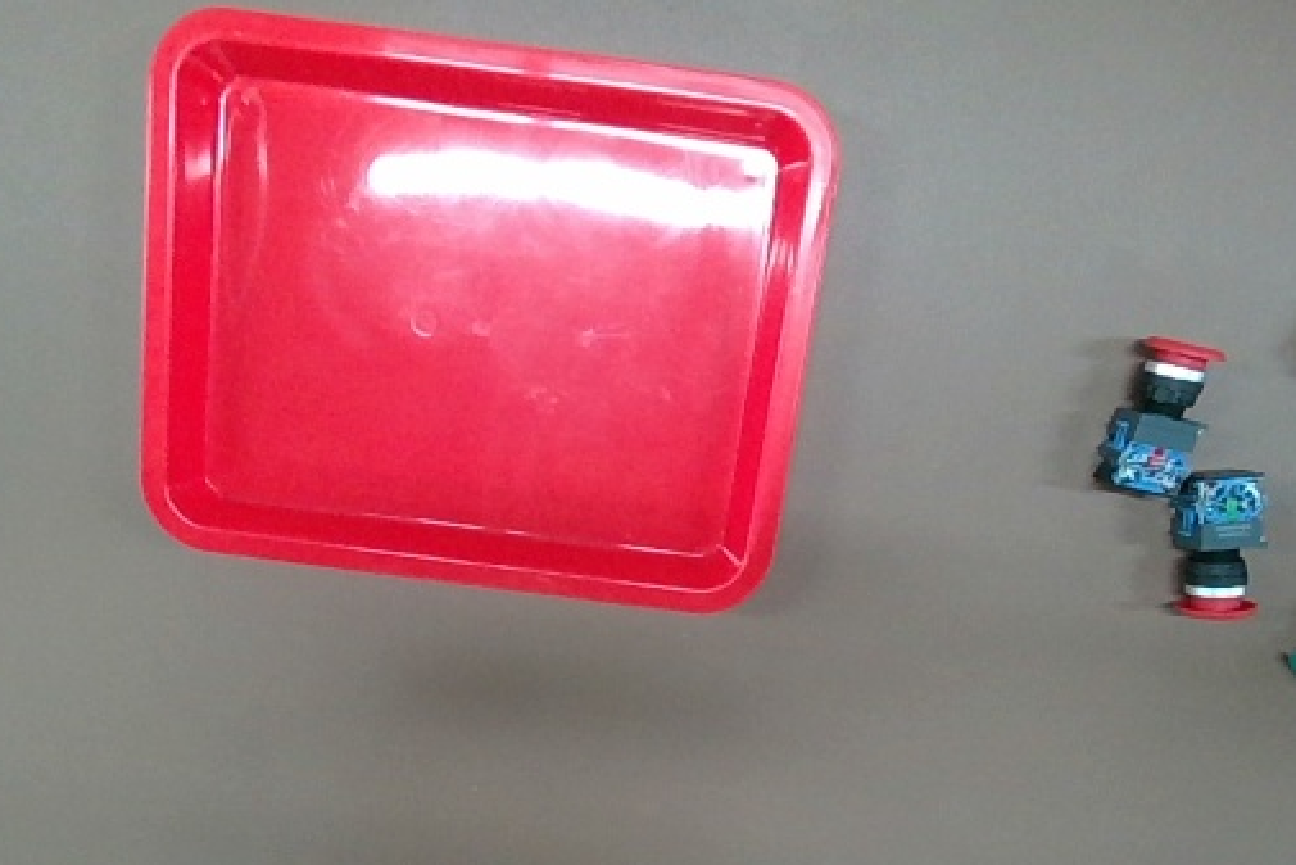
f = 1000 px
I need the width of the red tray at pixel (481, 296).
Somewhere near 329mm.
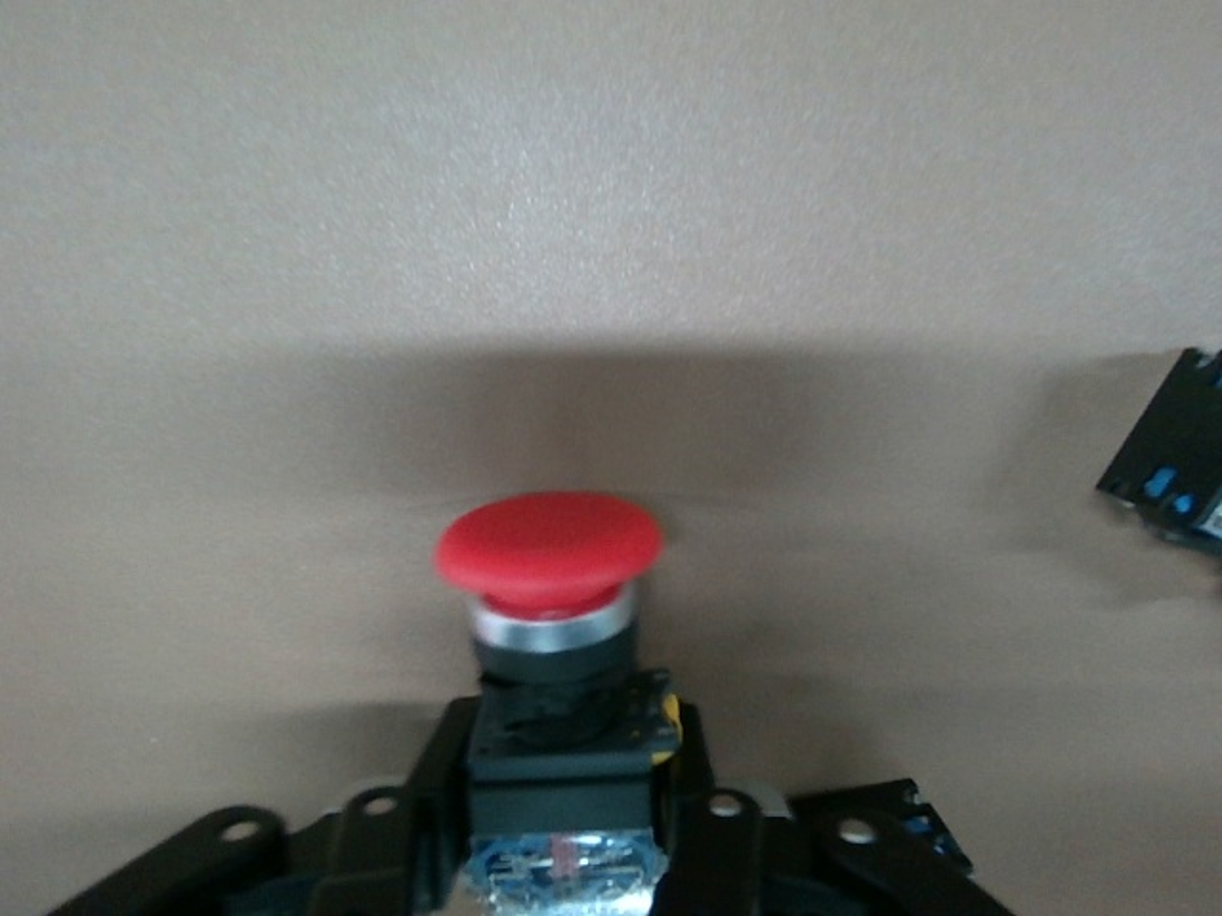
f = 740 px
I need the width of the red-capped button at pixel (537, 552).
Somewhere near 38mm.
